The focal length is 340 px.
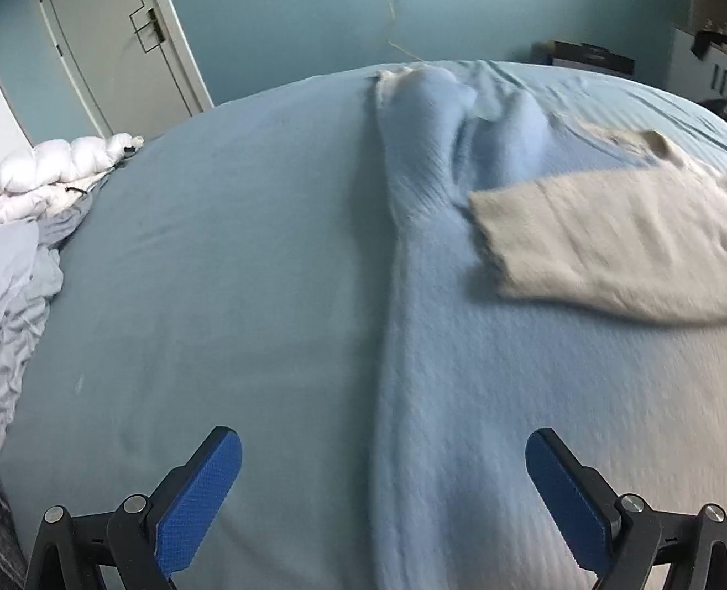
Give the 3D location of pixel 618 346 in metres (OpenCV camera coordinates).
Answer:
(0.174, 0.031, 0.184)

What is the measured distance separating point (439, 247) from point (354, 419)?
138 mm

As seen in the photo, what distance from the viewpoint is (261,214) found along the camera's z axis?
34.8 centimetres

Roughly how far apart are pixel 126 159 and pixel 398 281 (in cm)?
84.0

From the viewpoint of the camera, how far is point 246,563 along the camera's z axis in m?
0.152

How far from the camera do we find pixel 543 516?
13.0cm

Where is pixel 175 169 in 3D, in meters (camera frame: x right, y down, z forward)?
(-0.328, -0.224, 0.501)

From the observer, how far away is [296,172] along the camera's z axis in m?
0.389

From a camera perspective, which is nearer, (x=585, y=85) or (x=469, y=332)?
(x=469, y=332)

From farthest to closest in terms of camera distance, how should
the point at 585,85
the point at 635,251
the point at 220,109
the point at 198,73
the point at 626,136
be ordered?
the point at 198,73 > the point at 220,109 > the point at 585,85 > the point at 626,136 > the point at 635,251

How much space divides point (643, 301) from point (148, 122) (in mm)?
2138

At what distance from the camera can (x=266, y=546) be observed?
6.23 inches

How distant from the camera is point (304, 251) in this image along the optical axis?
11.73 inches

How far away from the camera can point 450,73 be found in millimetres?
498

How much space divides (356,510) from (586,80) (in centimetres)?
83.2

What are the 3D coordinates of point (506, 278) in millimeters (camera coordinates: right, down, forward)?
(101, -13, 226)

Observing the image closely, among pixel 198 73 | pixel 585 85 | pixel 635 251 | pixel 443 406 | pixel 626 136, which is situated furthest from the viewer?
pixel 198 73

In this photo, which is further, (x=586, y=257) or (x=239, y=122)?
(x=239, y=122)

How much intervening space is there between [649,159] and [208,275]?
554 mm

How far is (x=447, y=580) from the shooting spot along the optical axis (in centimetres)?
12.3

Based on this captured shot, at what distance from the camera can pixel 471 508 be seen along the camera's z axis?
14.4 cm

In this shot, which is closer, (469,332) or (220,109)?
(469,332)

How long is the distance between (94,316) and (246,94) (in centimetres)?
156.0
